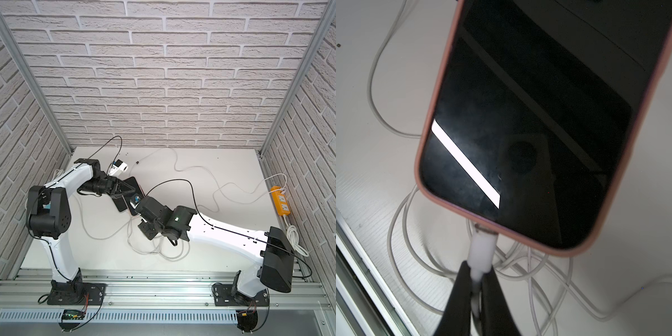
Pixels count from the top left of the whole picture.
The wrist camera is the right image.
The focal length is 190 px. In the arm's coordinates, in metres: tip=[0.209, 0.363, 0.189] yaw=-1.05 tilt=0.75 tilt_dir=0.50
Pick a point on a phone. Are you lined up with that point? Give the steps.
Phone: pixel (537, 116)
Going straight down, the gripper lands at: (476, 241)
Error right in the picture ≈ 0.022 m
Error up in the picture ≈ 0.060 m
Picture right, in the arm's axes = (cos(yaw), sin(yaw)) = (cos(-1.05), sin(-1.05)) = (0.498, -0.867)
Picture up, in the arm's axes = (-sin(yaw), cos(yaw)) = (0.867, 0.498)
Move = error right × picture right + error up × picture up = 0.022 × (0.498, -0.867) + 0.060 × (0.867, 0.498) = (0.063, 0.011) m
New position = tip + move = (0.209, 0.363) + (0.063, 0.011) = (0.272, 0.374) m
Distance to move = √(0.063² + 0.011²) = 0.064 m
Lined up (within 0.02 m)? 0.064 ≥ 0.02, so no
